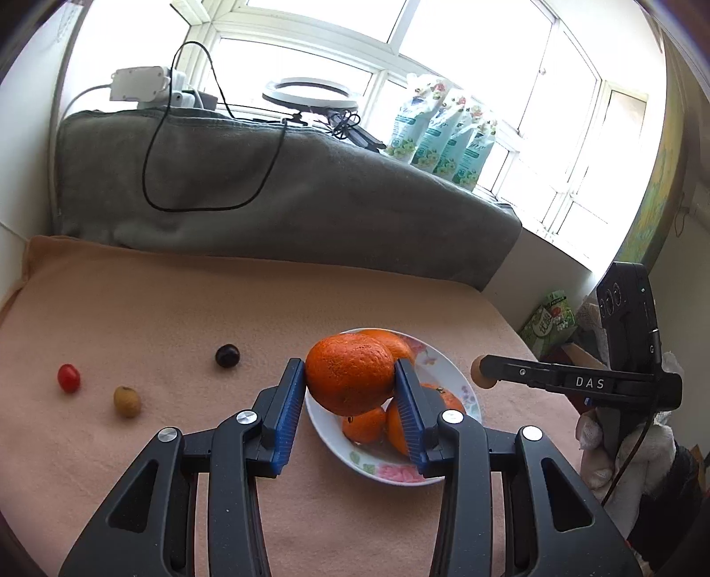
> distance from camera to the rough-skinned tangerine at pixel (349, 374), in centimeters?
Seen from the camera, the rough-skinned tangerine at pixel (349, 374) lies at a depth of 10.4 cm.
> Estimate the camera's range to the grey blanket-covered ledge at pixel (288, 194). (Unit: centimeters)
From the viewpoint of this photo, the grey blanket-covered ledge at pixel (288, 194) is 31.3 cm away.
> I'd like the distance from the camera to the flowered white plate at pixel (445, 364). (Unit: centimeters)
The flowered white plate at pixel (445, 364) lies at roughly 29.5 cm from the camera.
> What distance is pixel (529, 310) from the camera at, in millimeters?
Pixel (529, 310) is at a depth of 720 mm.
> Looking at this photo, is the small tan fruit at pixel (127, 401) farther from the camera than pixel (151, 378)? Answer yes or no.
no
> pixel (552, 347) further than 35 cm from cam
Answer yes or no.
yes
